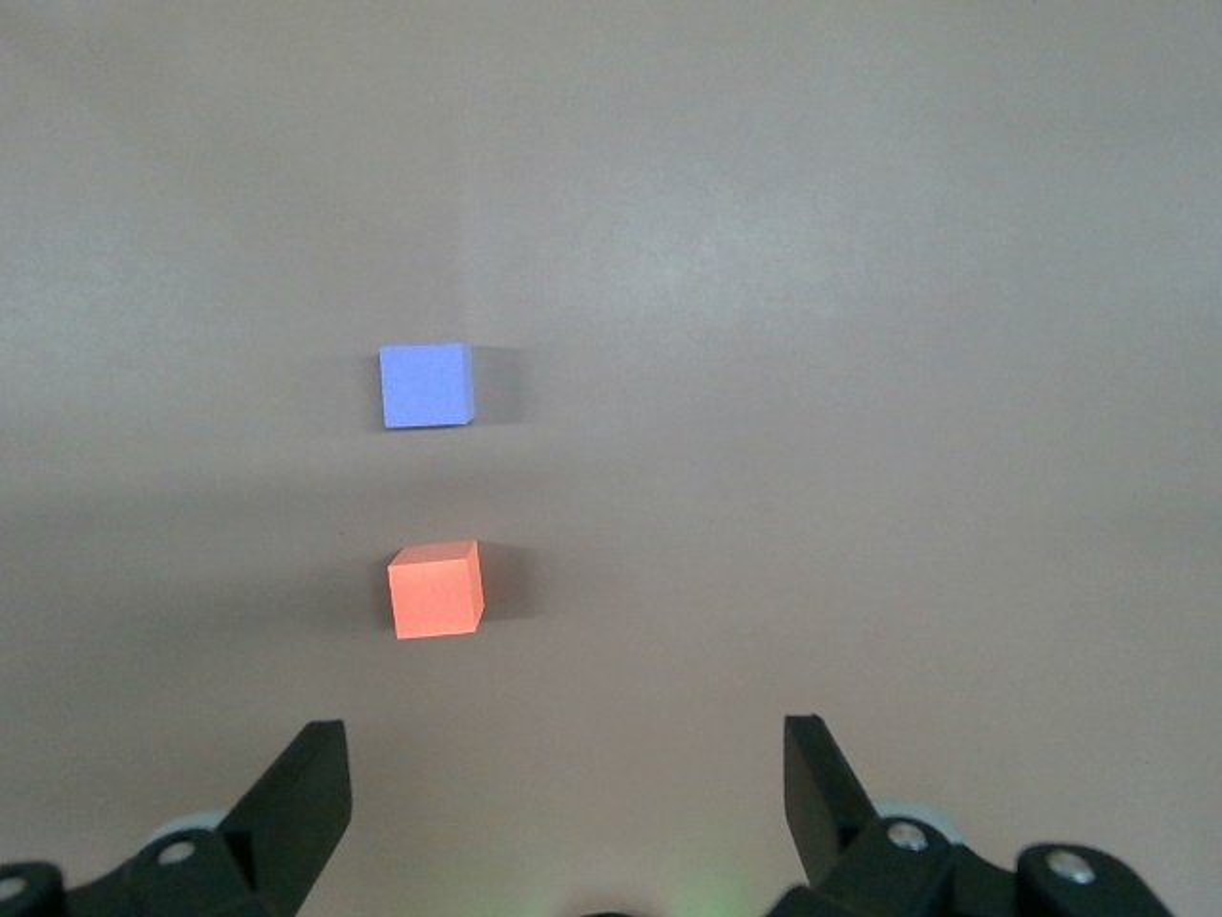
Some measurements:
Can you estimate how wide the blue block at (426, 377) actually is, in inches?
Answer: 2.6
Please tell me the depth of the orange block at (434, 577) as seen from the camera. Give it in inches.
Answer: 22.7
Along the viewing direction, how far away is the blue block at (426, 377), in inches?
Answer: 21.8
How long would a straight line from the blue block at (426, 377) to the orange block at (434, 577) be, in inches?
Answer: 6.1
